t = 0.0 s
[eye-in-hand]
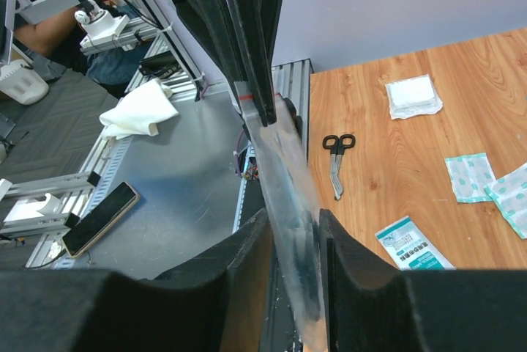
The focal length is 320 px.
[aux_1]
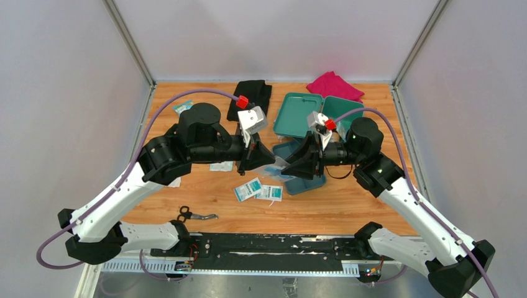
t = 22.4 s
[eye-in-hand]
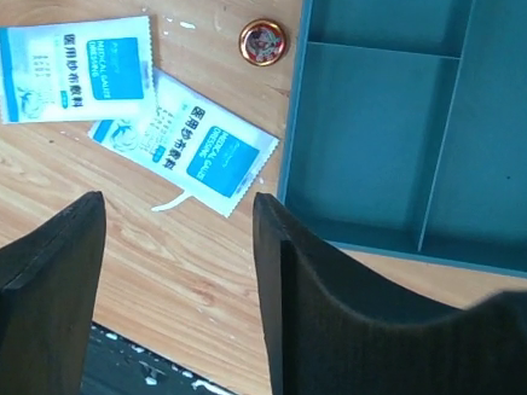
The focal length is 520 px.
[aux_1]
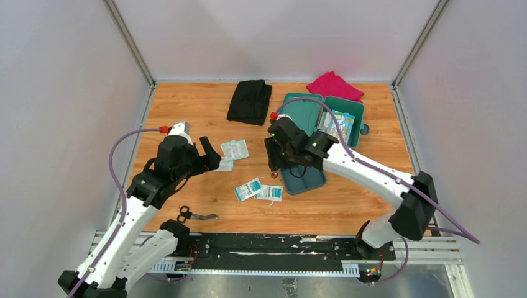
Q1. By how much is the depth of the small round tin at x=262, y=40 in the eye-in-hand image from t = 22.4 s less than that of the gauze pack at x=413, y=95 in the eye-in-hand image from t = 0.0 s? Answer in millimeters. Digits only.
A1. 326

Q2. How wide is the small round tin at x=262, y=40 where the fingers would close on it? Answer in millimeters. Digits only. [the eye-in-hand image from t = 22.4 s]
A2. 26

